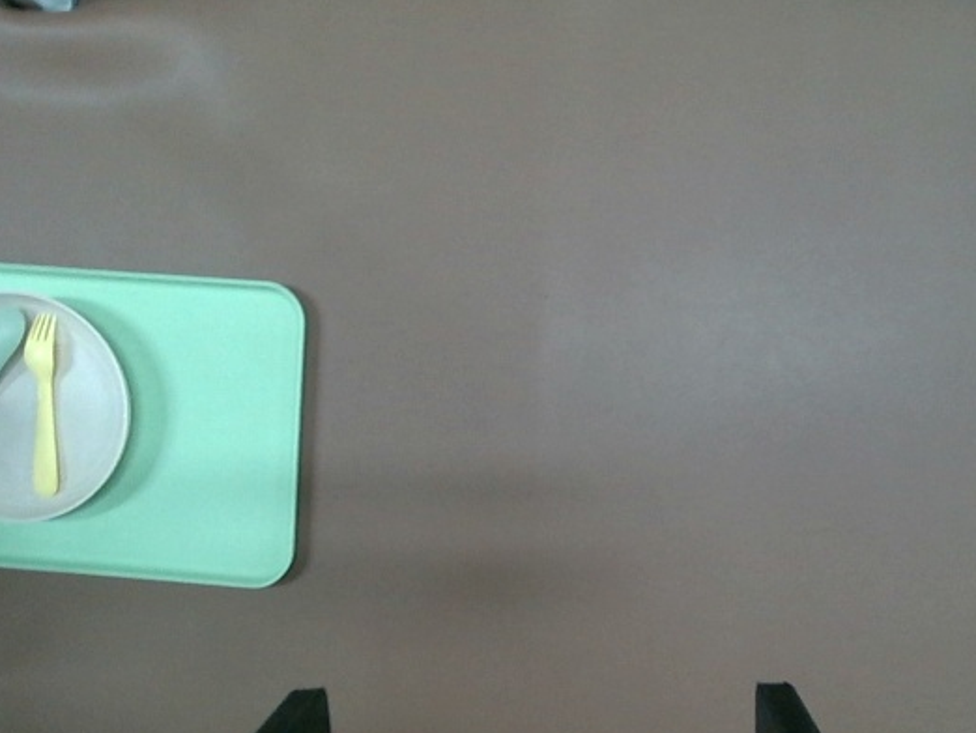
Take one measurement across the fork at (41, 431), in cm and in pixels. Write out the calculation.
Physical size ≈ 15.7 cm
Edge pixels: (39, 315), (43, 494)
Apparent size = √((43 - 39)² + (494 - 315)²) = 179 px
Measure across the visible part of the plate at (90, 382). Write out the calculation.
Physical size ≈ 18.4 cm
Edge pixels: (59, 303), (59, 515)
Apparent size = 515 - 303 = 212 px
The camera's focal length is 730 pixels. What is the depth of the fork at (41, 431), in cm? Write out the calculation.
Distance = focal length · physical size / apparent size = 730 · 15.7 / 179 = 64.0 cm
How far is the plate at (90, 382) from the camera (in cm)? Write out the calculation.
Distance = focal length · physical size / apparent size = 730 · 18.4 / 212 = 63.4 cm
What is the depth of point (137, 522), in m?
0.640
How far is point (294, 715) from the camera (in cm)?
13.4
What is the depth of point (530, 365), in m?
0.621
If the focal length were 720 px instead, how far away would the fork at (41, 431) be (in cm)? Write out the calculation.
Distance = focal length · physical size / apparent size = 720 · 15.7 / 179 = 63.2 cm
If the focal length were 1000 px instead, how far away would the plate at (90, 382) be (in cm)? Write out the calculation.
Distance = focal length · physical size / apparent size = 1000 · 18.4 / 212 = 86.8 cm
